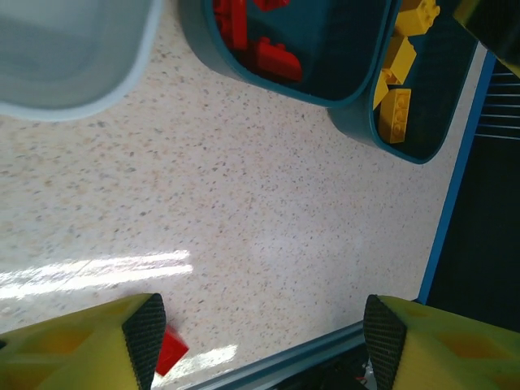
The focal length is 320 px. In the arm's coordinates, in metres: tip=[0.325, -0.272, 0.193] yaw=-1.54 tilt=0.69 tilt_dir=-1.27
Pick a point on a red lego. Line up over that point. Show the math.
Red lego: pixel (169, 352)
Spot straight below the gripper: (111, 182)
Offset right in the picture ≈ 0.021 m
Offset up in the picture ≈ -0.150 m
Picture right, in the arm's axes = (cos(yaw), sin(yaw)) = (cos(-1.54), sin(-1.54)) = (0.031, -1.000)
Picture up, in the arm's axes = (-sin(yaw), cos(yaw)) = (1.000, 0.031)
Move = offset right × picture right + offset up × picture up = 0.021 × (0.031, -1.000) + (-0.150) × (1.000, 0.031) = (-0.149, -0.026) m
Target = tip + move = (0.325, -0.272) + (-0.149, -0.026) = (0.176, -0.298) m
Distance to move = √((-0.149)² + (-0.026)²) = 0.151 m
Lined up to begin with (within 0.02 m)? 0.151 ≥ 0.02, so no
